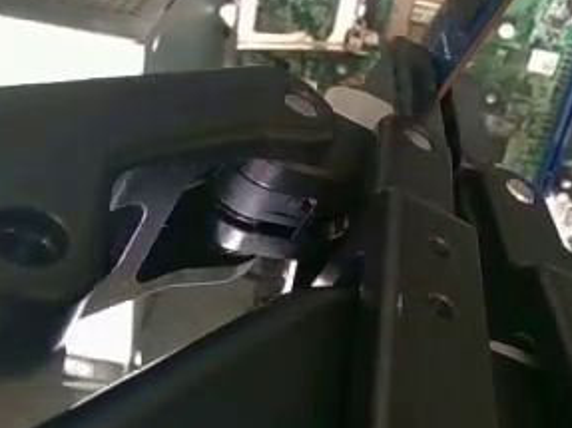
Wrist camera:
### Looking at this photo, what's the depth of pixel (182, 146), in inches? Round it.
4 in

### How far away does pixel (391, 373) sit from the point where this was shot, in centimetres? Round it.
7 cm

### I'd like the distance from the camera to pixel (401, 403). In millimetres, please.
69 mm

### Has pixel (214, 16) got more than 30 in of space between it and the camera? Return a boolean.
False

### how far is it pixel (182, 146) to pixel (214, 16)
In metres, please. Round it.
0.25 m

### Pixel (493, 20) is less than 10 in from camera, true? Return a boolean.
True

